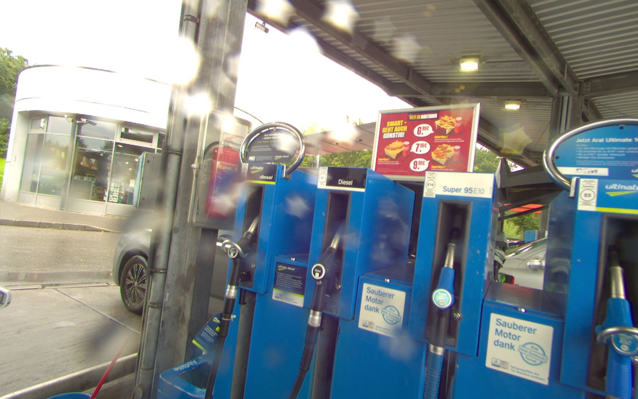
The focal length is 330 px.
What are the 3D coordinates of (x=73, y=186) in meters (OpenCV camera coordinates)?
(-10.04, -0.85, 13.36)

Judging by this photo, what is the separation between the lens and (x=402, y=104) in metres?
1.41

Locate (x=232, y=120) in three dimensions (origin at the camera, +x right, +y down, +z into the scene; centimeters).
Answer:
(-51, -49, 190)

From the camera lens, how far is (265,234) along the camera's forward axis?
2.92m

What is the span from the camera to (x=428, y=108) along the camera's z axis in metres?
1.35

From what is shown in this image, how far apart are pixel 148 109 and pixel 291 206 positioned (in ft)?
46.0

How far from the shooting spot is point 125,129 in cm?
1429

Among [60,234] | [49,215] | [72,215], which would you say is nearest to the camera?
[60,234]

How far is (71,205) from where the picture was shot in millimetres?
12910

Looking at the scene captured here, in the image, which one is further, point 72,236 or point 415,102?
point 72,236

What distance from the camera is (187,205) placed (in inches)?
78.3

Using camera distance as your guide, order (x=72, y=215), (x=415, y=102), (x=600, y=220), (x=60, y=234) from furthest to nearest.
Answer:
(x=72, y=215), (x=60, y=234), (x=415, y=102), (x=600, y=220)

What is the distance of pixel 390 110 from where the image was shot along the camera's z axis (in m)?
1.44

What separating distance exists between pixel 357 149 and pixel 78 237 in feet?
36.0

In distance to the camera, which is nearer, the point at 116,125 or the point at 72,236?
the point at 72,236

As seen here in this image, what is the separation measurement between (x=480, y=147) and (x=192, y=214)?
1.58 meters

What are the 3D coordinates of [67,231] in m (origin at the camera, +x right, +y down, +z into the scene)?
(-6.96, 0.61, 9.03)

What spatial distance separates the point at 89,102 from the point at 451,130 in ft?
49.7

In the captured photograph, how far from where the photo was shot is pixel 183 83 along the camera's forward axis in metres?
2.02

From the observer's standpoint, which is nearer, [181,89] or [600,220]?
[600,220]

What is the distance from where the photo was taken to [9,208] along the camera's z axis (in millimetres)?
11146

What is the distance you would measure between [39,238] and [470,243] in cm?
939

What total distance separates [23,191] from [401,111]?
58.7 feet
